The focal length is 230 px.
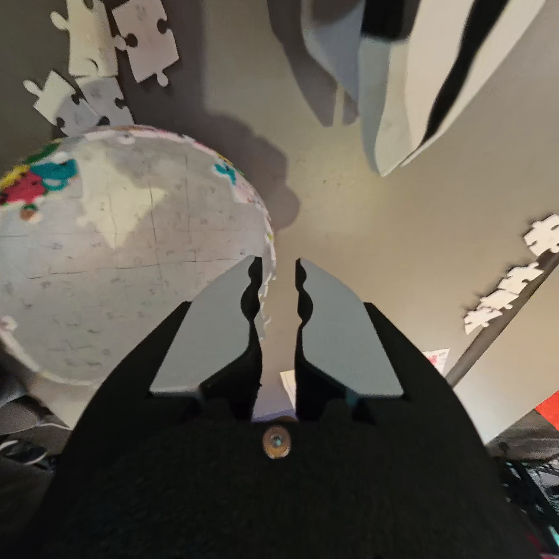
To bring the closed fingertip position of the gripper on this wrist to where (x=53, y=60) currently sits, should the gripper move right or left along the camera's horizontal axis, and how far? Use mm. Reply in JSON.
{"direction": "left", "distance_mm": 125}

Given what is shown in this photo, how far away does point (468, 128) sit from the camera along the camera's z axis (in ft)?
0.499

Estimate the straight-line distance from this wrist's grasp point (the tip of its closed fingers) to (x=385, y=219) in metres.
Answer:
0.104

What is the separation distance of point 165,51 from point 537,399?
0.595m

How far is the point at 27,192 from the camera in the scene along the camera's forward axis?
0.071 meters

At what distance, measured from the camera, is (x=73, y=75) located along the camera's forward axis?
13.4cm

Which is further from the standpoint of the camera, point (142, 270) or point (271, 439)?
point (142, 270)

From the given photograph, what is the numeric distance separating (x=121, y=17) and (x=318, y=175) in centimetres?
13.3

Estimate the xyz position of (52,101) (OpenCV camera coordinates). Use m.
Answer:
(-0.135, -0.106, 0.140)

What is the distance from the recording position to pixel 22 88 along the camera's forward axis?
0.137 meters

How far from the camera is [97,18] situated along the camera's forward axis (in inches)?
4.73

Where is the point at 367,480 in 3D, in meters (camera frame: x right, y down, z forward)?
(0.017, 0.038, 0.044)

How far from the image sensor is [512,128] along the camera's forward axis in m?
0.152

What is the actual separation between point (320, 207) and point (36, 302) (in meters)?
0.166

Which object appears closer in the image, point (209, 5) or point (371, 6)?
point (371, 6)

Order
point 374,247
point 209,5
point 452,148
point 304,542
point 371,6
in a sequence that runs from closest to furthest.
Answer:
point 304,542
point 371,6
point 209,5
point 452,148
point 374,247

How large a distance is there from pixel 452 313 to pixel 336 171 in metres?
0.202

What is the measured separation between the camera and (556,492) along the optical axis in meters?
2.843

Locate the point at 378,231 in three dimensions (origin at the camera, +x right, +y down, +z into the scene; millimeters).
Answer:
(82, -39, 194)

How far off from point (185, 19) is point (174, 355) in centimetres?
16.7

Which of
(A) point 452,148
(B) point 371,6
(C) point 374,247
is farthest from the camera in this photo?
(C) point 374,247

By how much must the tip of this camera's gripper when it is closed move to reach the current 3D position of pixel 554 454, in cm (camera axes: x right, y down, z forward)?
(263.8, 168.8, 210.4)

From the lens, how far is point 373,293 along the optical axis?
0.765 feet

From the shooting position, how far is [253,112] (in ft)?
0.479

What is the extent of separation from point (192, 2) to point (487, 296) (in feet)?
1.040

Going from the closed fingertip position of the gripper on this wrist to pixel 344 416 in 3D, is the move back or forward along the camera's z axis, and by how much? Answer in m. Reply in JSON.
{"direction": "back", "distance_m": 0.086}

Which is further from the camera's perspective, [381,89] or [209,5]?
[209,5]
